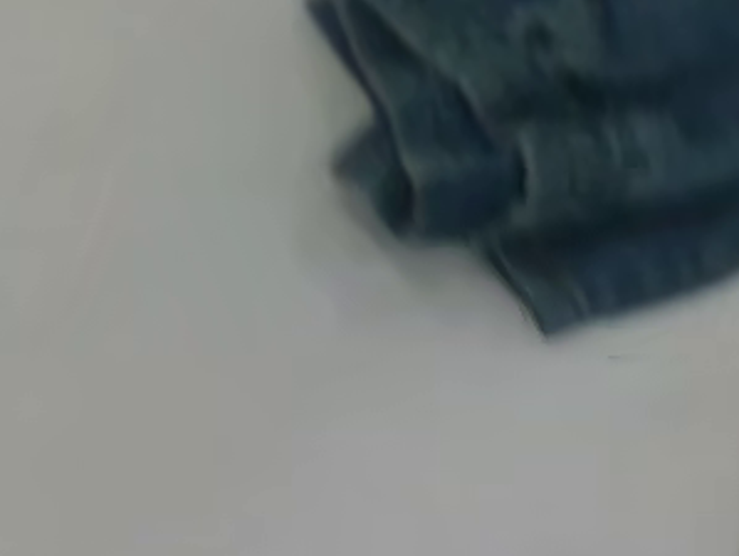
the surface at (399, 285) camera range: 21 inches.
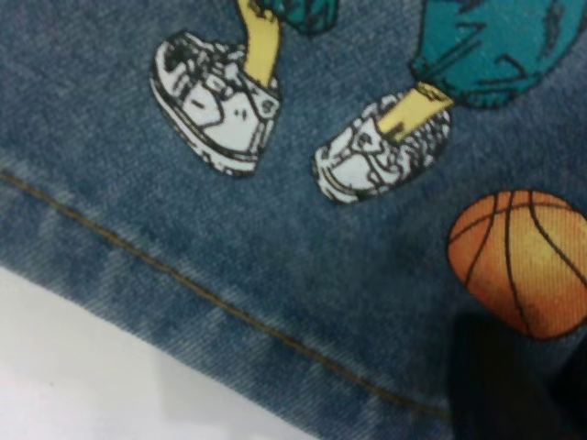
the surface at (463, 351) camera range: 4 inches.
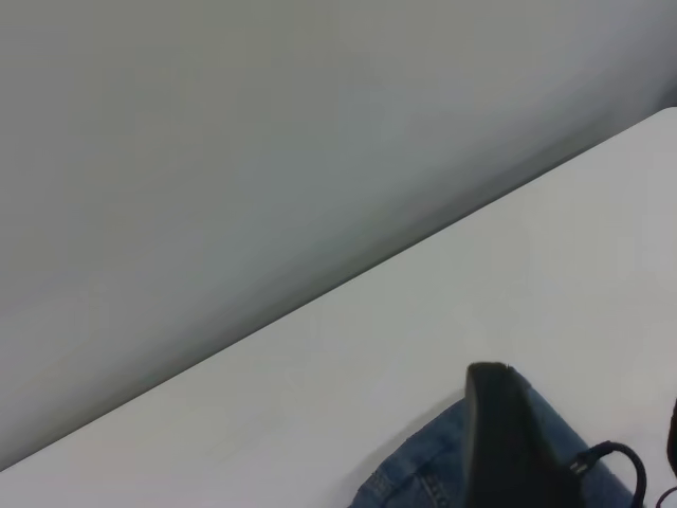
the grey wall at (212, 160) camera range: 17 inches.
